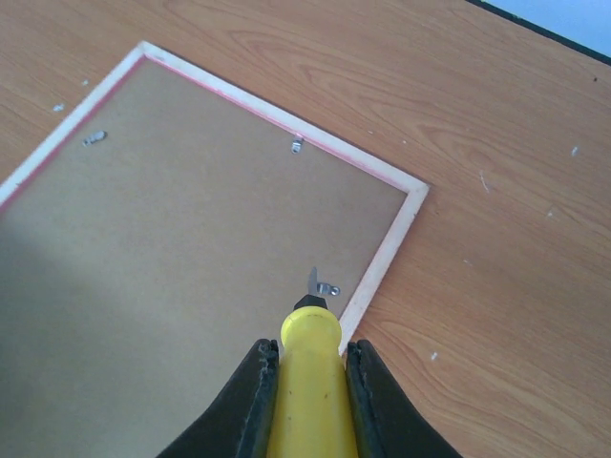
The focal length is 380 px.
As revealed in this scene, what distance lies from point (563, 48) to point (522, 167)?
0.565ft

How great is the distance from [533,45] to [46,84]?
0.536 meters

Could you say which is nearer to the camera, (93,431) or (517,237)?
(93,431)

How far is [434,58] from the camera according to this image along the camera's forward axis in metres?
0.410

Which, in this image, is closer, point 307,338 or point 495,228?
point 307,338

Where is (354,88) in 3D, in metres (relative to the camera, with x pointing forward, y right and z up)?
(0.394, 0.052, 0.147)

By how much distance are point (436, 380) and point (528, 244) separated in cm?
15.0

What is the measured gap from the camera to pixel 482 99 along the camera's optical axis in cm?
39.1

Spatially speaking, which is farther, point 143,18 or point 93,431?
point 143,18

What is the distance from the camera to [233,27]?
42.2 cm

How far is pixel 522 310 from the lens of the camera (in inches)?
12.46

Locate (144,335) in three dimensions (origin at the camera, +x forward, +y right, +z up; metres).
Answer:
(0.301, -0.130, -0.088)

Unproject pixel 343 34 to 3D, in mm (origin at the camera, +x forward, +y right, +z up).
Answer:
(420, 43, 218)

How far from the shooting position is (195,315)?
1.008 feet

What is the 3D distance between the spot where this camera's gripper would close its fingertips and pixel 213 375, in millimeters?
227

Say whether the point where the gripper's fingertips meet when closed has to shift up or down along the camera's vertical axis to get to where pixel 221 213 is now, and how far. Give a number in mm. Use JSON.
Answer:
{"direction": "up", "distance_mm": 45}

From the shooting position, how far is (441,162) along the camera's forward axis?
364 mm

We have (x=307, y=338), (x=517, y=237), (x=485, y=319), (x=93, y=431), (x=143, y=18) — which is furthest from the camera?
(x=143, y=18)

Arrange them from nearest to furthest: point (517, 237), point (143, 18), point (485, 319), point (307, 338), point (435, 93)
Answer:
point (307, 338) → point (485, 319) → point (517, 237) → point (435, 93) → point (143, 18)

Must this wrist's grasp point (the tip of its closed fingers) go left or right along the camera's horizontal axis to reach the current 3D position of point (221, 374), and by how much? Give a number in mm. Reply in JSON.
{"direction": "left", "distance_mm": 67}

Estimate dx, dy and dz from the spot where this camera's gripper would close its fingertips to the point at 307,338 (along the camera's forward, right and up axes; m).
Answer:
(-0.002, -0.001, 0.005)

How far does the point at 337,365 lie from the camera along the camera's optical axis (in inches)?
3.04

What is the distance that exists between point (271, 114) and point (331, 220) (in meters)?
0.128

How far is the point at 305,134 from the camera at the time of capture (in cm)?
37.0

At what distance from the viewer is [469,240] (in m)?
0.337

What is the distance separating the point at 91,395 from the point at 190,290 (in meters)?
0.106

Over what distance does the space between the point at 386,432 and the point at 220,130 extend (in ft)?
1.156
